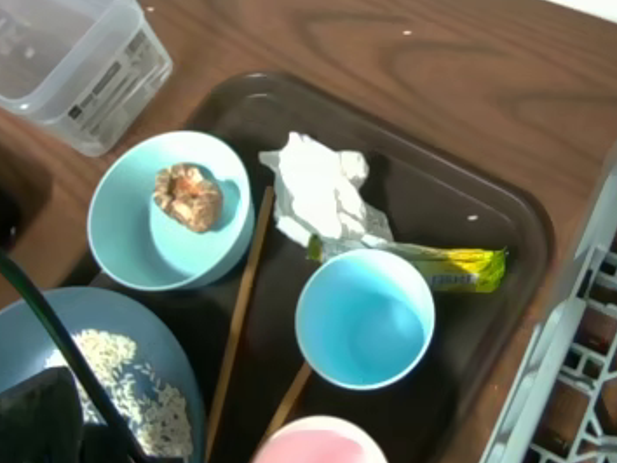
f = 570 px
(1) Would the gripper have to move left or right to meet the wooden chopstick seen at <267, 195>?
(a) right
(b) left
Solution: (b) left
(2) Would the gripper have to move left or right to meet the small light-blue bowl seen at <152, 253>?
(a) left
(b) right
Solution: (a) left
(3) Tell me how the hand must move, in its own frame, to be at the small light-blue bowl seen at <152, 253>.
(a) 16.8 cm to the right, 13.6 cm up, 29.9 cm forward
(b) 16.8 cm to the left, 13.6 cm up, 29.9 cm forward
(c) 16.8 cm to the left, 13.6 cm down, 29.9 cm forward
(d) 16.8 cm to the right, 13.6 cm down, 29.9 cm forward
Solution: (c) 16.8 cm to the left, 13.6 cm down, 29.9 cm forward
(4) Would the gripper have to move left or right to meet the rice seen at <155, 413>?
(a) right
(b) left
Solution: (b) left
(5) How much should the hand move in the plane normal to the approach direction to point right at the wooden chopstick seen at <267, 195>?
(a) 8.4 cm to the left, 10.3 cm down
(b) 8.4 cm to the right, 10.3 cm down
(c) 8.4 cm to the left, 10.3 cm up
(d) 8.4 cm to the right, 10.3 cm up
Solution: (a) 8.4 cm to the left, 10.3 cm down
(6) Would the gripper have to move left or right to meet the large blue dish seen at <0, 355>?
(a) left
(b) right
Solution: (a) left
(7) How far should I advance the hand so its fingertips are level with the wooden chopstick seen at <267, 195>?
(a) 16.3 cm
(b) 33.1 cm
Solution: (b) 33.1 cm
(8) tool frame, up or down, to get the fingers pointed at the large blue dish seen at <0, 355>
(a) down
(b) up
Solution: (a) down
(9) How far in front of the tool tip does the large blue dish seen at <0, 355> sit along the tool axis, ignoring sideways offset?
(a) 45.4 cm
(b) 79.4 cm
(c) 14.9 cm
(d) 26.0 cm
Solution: (d) 26.0 cm
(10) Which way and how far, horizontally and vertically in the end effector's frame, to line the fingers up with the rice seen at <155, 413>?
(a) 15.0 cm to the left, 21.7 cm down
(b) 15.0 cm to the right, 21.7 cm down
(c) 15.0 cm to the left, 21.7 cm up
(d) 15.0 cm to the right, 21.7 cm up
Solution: (a) 15.0 cm to the left, 21.7 cm down
